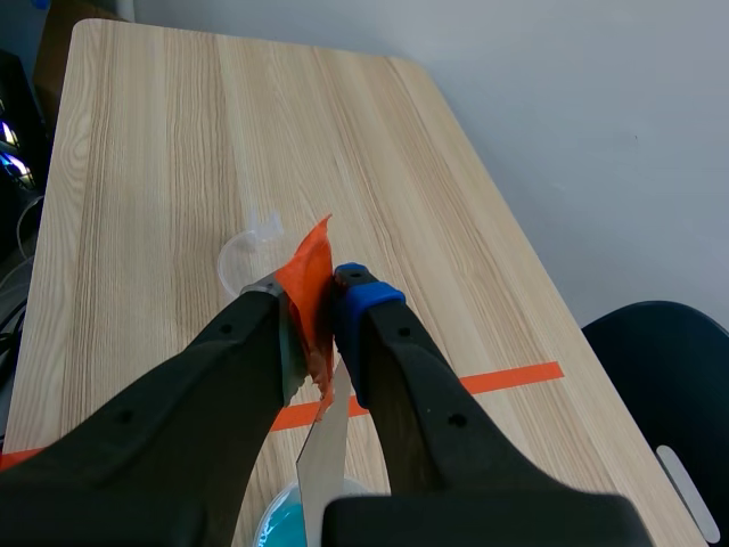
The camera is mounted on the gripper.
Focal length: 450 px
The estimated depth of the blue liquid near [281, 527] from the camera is 334mm.
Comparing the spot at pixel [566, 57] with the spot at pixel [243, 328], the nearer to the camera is the spot at pixel [243, 328].
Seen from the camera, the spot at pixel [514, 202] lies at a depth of 1002mm.
